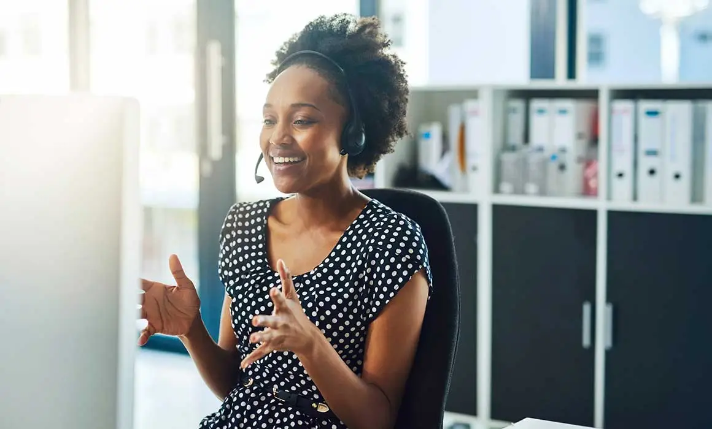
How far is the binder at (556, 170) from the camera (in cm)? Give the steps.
Edge pixels: (558, 149), (557, 196)
Actual size ≈ 16.6 cm
Size in pixels = √((558 - 557)² + (196 - 149)²) = 47 px
Focal length ≈ 890 px
Depth = focal length × actual size / size in pixels = 890 × 16.6 / 47 = 314.3 cm
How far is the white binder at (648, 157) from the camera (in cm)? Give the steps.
Edge pixels: (650, 100), (649, 202)
Actual size ≈ 33.9 cm
Size in pixels = √((650 - 649)² + (202 - 100)²) = 102 px
Depth = focal length × actual size / size in pixels = 890 × 33.9 / 102 = 295.8 cm
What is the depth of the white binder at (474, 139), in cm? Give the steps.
Edge pixels: (472, 99), (475, 191)
Actual size ≈ 33.4 cm
Size in pixels = √((475 - 472)² + (191 - 99)²) = 92 px
Depth = focal length × actual size / size in pixels = 890 × 33.4 / 92 = 323.1 cm
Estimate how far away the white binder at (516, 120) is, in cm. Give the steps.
Edge pixels: (515, 98), (514, 149)
Actual size ≈ 18.6 cm
Size in pixels = √((515 - 514)² + (149 - 98)²) = 51 px
Depth = focal length × actual size / size in pixels = 890 × 18.6 / 51 = 324.6 cm
